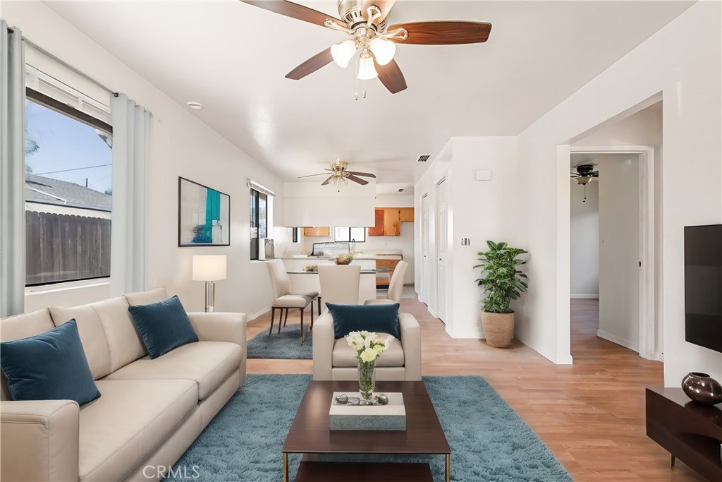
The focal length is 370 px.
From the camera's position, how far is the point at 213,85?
10.7 ft

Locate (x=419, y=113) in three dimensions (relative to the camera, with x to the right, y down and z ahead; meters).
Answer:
(0.62, -1.36, 3.95)

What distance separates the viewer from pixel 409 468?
5.82ft

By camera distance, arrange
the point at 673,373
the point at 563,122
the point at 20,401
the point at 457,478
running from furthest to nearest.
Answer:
1. the point at 563,122
2. the point at 673,373
3. the point at 457,478
4. the point at 20,401

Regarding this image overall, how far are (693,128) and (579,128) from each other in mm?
1248

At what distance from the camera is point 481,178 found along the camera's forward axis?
4.83 m

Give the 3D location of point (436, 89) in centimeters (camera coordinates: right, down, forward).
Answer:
(68, -136, 333)

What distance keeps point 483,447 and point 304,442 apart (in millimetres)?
1133

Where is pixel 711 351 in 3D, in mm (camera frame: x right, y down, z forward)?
(2001, 631, 2113)

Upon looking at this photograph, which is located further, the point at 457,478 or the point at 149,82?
the point at 149,82

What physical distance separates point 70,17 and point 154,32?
1.59 ft

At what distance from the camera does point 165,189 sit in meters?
3.54

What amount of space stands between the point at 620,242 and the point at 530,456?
11.7ft

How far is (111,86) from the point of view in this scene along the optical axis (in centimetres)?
283

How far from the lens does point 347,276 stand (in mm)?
4594

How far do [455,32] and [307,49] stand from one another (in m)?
1.25

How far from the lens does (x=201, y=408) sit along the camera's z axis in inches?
89.4

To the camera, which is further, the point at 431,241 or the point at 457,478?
the point at 431,241

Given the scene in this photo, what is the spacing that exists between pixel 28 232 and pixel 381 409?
2284 mm

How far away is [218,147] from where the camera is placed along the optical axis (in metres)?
4.79

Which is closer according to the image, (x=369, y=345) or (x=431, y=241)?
(x=369, y=345)

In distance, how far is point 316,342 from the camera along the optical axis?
2.88 meters

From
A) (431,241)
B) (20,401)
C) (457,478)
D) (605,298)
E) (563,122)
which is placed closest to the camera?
(20,401)
